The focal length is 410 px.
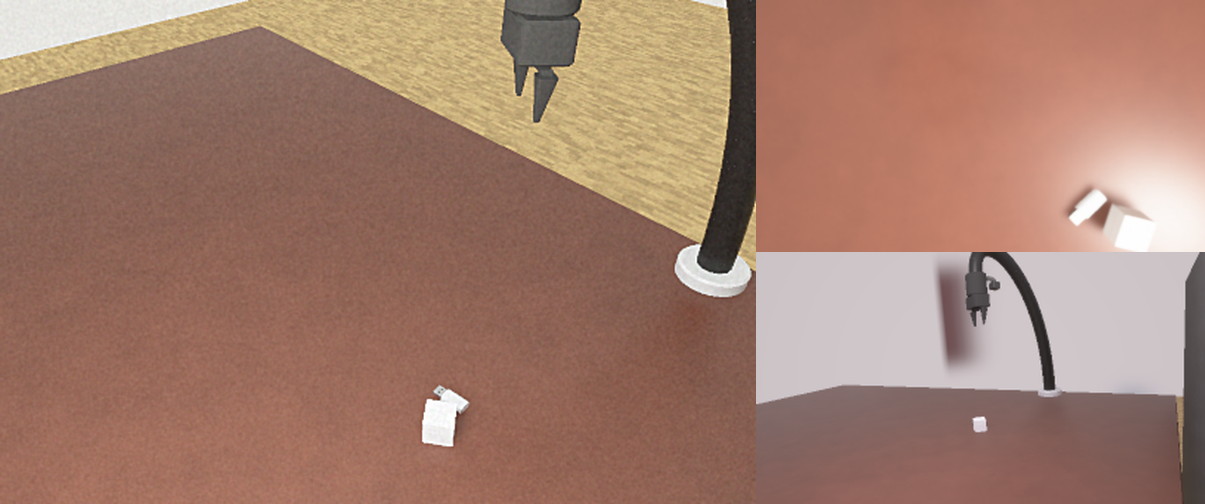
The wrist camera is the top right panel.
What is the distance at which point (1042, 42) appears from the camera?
15.54 inches

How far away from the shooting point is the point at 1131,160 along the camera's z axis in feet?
1.39

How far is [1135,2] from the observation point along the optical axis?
39.6 centimetres

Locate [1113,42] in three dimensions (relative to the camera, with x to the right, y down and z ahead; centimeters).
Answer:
(12.5, -8.0, 40.1)

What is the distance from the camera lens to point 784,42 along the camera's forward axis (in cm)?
37.2

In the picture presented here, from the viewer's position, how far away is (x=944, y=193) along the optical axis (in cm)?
41.2

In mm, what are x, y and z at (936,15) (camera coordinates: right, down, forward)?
(-41, -102, 381)

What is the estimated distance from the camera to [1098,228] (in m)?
0.43

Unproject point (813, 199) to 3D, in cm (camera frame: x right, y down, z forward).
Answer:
(-16.6, 7.3, 40.0)

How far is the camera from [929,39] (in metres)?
0.38

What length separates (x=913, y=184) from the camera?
40.7cm

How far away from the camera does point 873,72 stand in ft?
1.26
